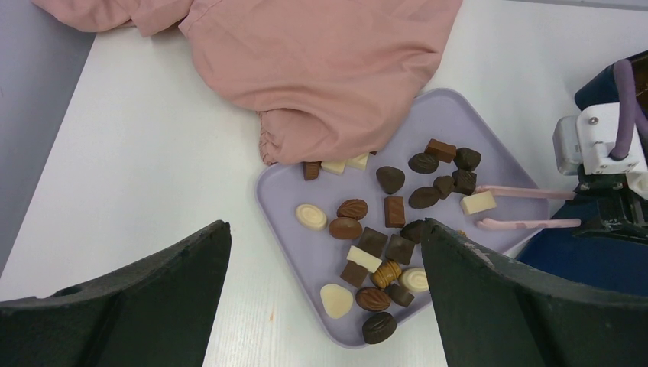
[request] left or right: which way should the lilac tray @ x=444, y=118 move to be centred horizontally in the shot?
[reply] left
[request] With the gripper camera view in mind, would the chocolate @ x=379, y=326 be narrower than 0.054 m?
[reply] yep
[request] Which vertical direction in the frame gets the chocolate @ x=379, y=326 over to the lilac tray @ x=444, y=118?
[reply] up
